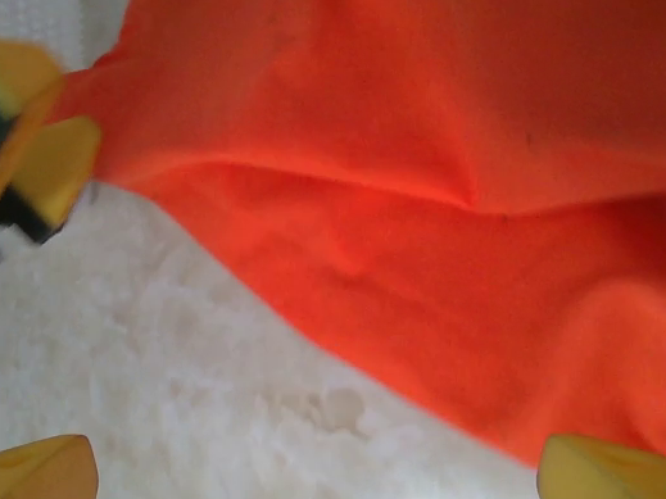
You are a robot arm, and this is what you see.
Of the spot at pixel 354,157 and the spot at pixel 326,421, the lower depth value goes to the spot at pixel 354,157.
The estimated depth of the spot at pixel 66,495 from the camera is 8.0 centimeters.
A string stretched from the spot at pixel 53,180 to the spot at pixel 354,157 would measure 17.6 centimeters.
